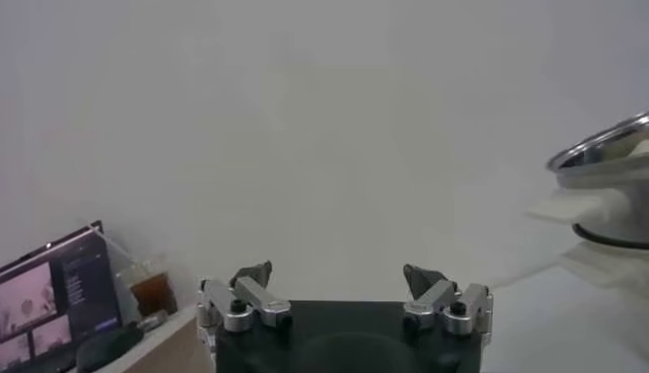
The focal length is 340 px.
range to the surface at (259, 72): 67.6 centimeters
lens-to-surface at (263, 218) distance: 67.8 centimeters
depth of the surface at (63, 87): 75.1 centimeters
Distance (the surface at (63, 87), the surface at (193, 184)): 38.9 centimeters
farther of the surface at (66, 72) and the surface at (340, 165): the surface at (66, 72)
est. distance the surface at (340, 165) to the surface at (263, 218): 18.9 centimeters
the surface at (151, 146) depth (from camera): 71.7 centimeters
